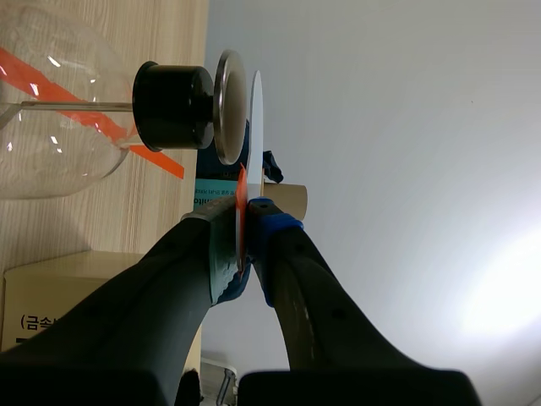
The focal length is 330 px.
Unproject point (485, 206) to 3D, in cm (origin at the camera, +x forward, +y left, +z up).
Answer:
(118.6, -76.1, -2.1)

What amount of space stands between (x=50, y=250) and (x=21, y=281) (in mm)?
50

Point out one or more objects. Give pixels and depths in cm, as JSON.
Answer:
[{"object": "metal cap", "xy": [226, 105], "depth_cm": 14.0}]

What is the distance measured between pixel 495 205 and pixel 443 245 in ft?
0.81

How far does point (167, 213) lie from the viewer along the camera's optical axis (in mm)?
471

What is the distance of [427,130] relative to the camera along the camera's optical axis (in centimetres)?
104.6

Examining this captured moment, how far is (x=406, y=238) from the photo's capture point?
132.6cm

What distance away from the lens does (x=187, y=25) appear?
520 millimetres

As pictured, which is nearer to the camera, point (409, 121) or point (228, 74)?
point (228, 74)

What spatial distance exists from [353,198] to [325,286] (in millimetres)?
1196

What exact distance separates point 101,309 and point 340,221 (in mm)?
1284

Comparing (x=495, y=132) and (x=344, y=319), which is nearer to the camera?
(x=344, y=319)

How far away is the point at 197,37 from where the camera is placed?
57.0cm

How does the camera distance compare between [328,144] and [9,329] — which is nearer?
[9,329]

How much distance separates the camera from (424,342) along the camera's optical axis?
5.826ft

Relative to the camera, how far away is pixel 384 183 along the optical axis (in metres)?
1.18

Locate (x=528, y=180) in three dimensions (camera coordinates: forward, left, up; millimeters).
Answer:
(1104, -856, 69)

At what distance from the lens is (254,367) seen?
2.09 metres
